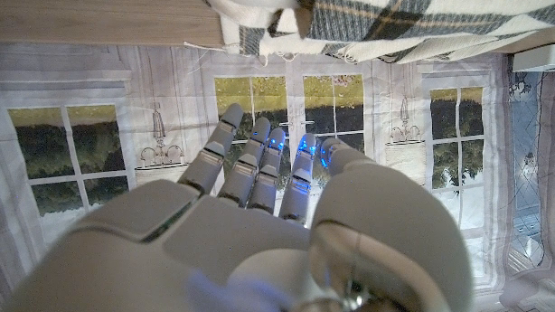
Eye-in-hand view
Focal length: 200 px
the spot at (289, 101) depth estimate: 18.0 inches
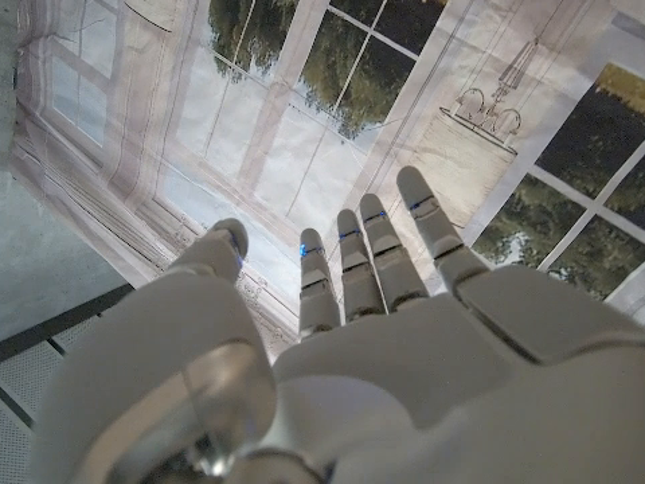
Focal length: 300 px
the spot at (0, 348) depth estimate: 43.7 inches
